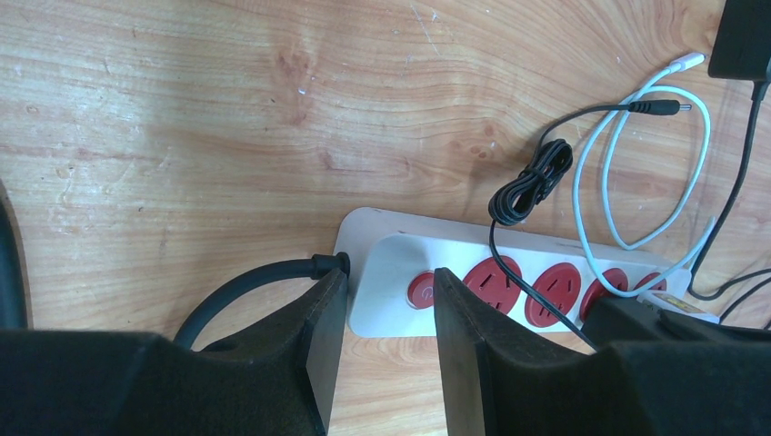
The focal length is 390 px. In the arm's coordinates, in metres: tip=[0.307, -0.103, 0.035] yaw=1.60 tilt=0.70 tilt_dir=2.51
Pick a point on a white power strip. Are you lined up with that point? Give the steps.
White power strip: pixel (400, 245)
Going straight down, the gripper lands at: (390, 270)
Offset right in the image ≈ 0.002 m
Offset up in the image ≈ 0.011 m
Image right, in the arm's axes = (cos(yaw), sin(yaw)) = (cos(1.60), sin(1.60)) = (-0.029, 1.000)
Image up, in the arm's axes = (-sin(yaw), cos(yaw)) = (-1.000, -0.029)
Move = offset right × image right + offset up × image up = 0.002 × (-0.029, 1.000) + 0.011 × (-1.000, -0.029) = (-0.011, 0.002) m
New position = tip + move = (0.307, -0.103) + (-0.011, 0.002) = (0.296, -0.101) m
Length of the move = √((-0.011)² + 0.002²) = 0.011 m
Lined up (within 0.02 m)? 0.011 < 0.02, so yes
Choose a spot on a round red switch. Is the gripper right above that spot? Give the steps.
Round red switch: pixel (421, 286)
Going straight down, the gripper lands at: (390, 270)
Offset right in the image ≈ 0.012 m
Offset up in the image ≈ -0.007 m
Image right, in the arm's axes = (cos(yaw), sin(yaw)) = (cos(1.60), sin(1.60)) = (-0.029, 1.000)
Image up, in the arm's axes = (-sin(yaw), cos(yaw)) = (-1.000, -0.029)
Move = offset right × image right + offset up × image up = 0.012 × (-0.029, 1.000) + (-0.007) × (-1.000, -0.029) = (0.007, 0.012) m
New position = tip + move = (0.307, -0.103) + (0.007, 0.012) = (0.314, -0.091) m
Length of the move = √(0.007² + 0.012²) = 0.014 m
Lined up (within 0.02 m)? 0.014 < 0.02, so yes
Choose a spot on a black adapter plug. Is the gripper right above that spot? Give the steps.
Black adapter plug: pixel (740, 59)
Going straight down, the gripper lands at: (390, 270)
Offset right in the image ≈ 0.226 m
Offset up in the image ≈ 0.083 m
Image right, in the arm's axes = (cos(yaw), sin(yaw)) = (cos(1.60), sin(1.60)) = (-0.029, 1.000)
Image up, in the arm's axes = (-sin(yaw), cos(yaw)) = (-1.000, -0.029)
Move = offset right × image right + offset up × image up = 0.226 × (-0.029, 1.000) + 0.083 × (-1.000, -0.029) = (-0.090, 0.224) m
New position = tip + move = (0.307, -0.103) + (-0.090, 0.224) = (0.217, 0.121) m
Length of the move = √((-0.090)² + 0.224²) = 0.241 m
Lined up (within 0.02 m)? 0.241 ≥ 0.02, so no
